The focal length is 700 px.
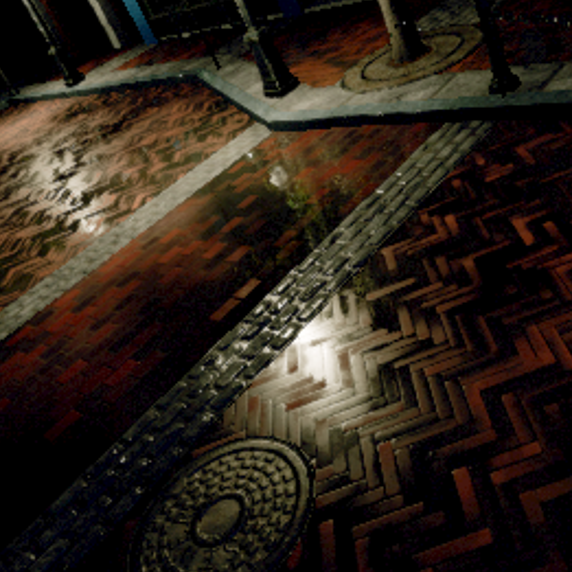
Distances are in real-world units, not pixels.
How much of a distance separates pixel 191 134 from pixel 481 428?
728cm

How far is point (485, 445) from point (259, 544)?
119cm

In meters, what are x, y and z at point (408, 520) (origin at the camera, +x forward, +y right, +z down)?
(3.26, 0.58, 1.06)

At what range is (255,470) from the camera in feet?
13.0

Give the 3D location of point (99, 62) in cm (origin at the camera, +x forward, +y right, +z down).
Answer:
(1789, -456, -566)

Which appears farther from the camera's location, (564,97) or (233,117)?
(233,117)

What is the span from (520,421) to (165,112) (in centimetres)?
926

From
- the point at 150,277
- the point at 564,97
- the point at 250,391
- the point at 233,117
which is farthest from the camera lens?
the point at 233,117

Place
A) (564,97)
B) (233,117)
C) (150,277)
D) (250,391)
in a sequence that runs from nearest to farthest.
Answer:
1. (250,391)
2. (564,97)
3. (150,277)
4. (233,117)

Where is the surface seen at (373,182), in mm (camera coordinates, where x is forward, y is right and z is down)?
(6200, 811, -940)

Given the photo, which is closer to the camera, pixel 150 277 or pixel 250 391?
pixel 250 391

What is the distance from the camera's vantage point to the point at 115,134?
11521 millimetres

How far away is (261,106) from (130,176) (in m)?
1.93

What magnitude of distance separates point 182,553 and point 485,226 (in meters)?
2.86

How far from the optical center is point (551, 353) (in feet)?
12.0

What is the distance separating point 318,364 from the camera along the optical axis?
14.6ft

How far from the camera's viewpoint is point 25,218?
9.67m

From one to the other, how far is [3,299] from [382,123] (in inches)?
169

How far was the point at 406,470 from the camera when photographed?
349 centimetres

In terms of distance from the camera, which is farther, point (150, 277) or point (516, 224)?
point (150, 277)

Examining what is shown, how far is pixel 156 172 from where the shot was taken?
9044 millimetres

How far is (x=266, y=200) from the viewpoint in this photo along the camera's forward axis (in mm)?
6869

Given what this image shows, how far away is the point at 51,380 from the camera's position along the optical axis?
5.75 meters
